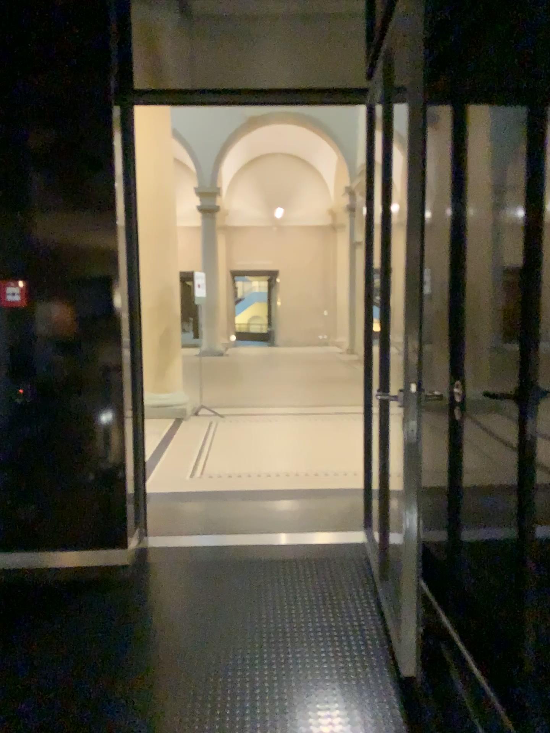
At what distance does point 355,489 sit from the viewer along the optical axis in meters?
4.52

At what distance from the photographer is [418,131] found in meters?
2.09

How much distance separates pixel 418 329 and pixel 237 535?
80.8 inches

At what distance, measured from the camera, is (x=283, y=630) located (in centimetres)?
268

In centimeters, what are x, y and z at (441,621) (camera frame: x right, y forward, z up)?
(62, 226, -98)

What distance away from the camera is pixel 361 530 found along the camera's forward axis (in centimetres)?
354

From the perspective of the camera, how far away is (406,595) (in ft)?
7.21

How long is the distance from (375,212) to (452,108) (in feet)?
3.11

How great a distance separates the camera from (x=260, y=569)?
10.6 ft

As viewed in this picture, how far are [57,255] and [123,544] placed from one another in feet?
5.16

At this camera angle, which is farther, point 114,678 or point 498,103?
point 114,678

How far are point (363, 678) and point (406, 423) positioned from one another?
3.39ft

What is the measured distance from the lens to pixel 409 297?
210 cm

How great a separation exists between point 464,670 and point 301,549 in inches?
52.5

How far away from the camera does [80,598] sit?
2.90 m

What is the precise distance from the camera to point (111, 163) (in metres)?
3.09

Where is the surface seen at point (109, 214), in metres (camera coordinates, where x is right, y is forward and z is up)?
(-0.85, 3.12, 0.74)

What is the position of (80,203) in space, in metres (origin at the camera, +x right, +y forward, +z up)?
(-0.99, 3.11, 0.79)

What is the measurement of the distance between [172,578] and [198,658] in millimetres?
692
